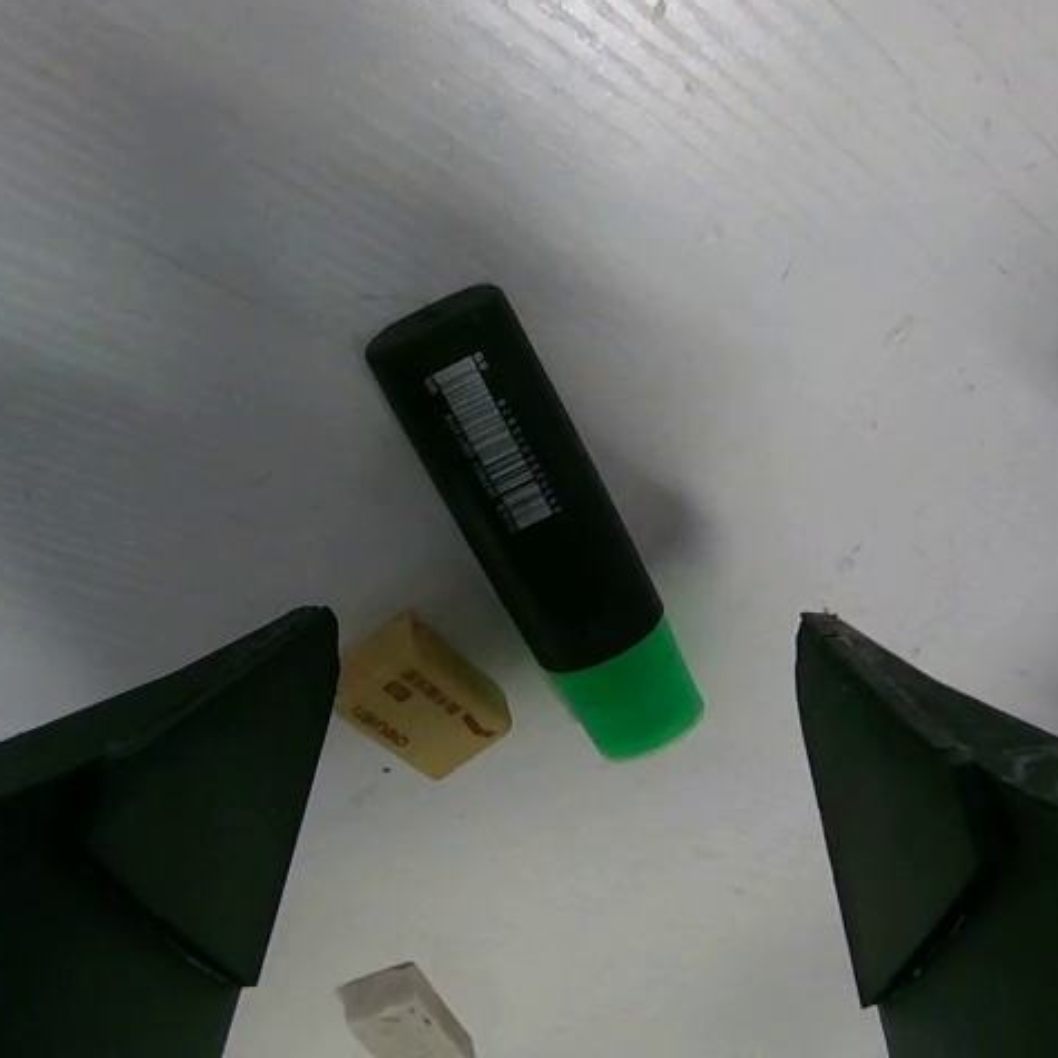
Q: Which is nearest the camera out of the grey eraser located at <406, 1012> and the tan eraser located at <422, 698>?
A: the tan eraser
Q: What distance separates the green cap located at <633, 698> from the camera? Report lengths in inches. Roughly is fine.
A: 7 in
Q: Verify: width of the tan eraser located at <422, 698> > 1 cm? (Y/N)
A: Y
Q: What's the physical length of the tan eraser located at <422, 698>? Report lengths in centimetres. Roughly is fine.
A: 4 cm
